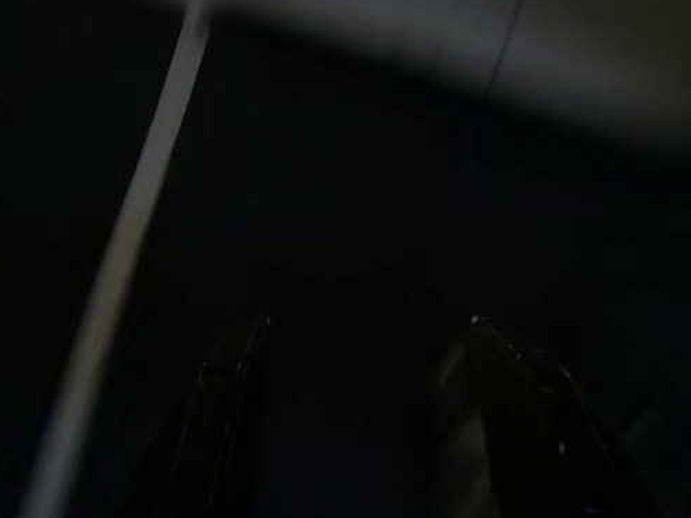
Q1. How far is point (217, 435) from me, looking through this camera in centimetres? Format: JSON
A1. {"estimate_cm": 7}

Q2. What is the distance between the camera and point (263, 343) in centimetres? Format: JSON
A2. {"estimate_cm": 10}

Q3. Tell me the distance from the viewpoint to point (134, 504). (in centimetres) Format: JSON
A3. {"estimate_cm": 6}

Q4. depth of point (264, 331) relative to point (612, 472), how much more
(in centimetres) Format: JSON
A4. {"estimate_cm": 3}

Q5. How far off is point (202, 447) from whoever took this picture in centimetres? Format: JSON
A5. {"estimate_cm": 7}

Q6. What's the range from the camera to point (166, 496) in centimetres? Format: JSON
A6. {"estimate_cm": 6}

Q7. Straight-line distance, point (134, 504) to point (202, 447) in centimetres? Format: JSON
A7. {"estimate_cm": 1}

